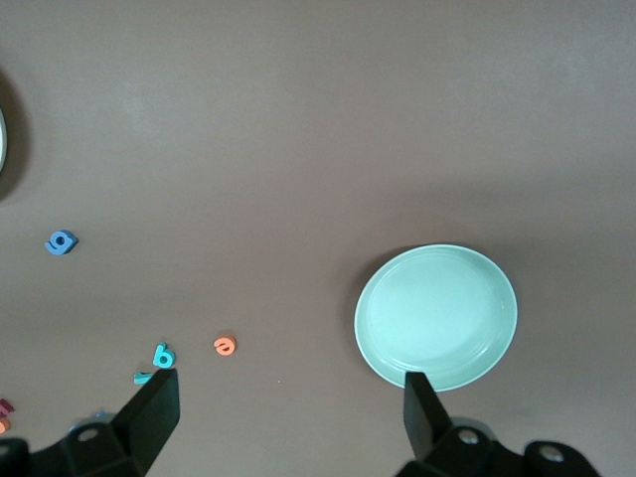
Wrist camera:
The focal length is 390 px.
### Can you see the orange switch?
No

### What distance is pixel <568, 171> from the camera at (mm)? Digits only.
443

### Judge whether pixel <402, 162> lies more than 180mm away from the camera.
Yes

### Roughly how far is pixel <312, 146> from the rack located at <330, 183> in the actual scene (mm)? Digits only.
No rack visible

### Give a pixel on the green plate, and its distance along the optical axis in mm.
<436, 316>, 489mm

